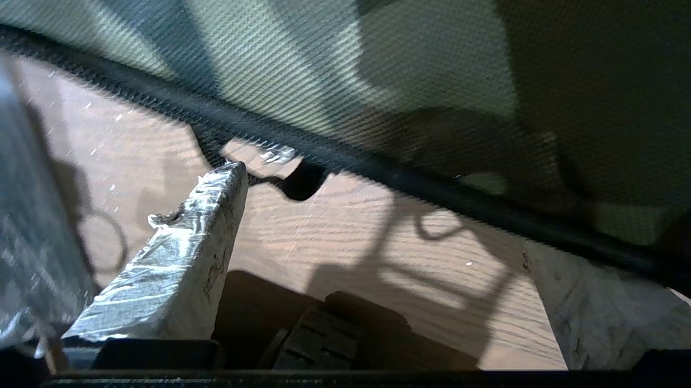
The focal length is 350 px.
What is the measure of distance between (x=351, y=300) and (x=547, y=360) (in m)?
0.181

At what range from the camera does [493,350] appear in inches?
12.46

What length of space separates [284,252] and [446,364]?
0.193 m

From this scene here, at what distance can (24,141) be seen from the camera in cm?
35.4

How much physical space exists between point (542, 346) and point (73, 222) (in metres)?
0.523

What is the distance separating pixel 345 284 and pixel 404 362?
0.106m

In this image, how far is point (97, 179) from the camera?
0.381m

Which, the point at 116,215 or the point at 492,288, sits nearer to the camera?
the point at 492,288

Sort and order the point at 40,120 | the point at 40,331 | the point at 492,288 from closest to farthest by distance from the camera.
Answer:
the point at 492,288, the point at 40,120, the point at 40,331

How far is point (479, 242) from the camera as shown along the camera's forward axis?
0.915ft

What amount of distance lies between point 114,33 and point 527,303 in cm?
31.8

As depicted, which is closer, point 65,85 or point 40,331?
point 65,85

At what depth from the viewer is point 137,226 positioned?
39.2cm

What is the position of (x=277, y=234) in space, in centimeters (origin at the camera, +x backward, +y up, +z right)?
(-33.8, -3.7, -6.7)

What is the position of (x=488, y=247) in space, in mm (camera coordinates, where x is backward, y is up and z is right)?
(-278, -40, 113)

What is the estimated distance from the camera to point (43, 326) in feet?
1.427

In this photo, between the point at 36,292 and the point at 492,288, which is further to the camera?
the point at 36,292

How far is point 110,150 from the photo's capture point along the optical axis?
1.178 feet

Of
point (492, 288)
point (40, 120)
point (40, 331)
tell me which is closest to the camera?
point (492, 288)

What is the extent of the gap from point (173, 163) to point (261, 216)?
0.338ft

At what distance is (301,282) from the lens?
0.352 m

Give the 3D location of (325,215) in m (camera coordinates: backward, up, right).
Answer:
(-0.313, -0.017, -0.020)

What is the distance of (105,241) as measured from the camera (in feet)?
1.374
